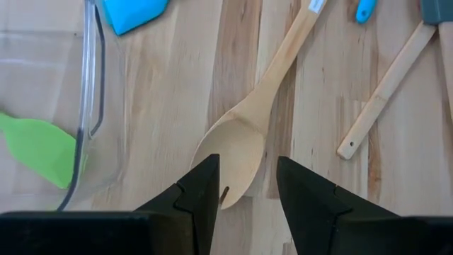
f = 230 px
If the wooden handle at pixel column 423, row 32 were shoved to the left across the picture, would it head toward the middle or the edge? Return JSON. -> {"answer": "the middle"}
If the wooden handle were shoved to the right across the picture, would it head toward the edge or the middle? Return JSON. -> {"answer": "the edge"}
